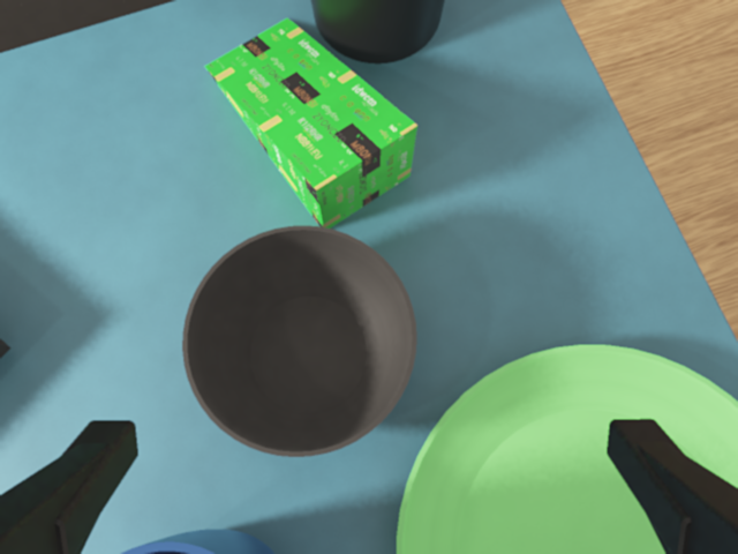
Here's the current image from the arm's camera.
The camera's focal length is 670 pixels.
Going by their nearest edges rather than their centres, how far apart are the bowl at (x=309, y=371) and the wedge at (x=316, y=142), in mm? 18 millimeters
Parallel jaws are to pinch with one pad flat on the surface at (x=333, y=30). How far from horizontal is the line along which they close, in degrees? 2 deg
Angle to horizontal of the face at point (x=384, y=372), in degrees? 56 deg
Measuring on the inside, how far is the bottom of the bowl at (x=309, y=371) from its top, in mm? 54 millimeters
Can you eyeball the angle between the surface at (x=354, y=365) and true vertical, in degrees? 90 deg
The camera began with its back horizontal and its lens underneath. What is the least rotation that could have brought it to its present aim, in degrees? 16 deg
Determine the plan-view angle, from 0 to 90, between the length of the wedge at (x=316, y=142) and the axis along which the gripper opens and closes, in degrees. 55 deg
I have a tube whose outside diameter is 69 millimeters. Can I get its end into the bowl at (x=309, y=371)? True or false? true
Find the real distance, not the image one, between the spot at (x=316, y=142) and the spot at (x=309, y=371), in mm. 134 millimeters
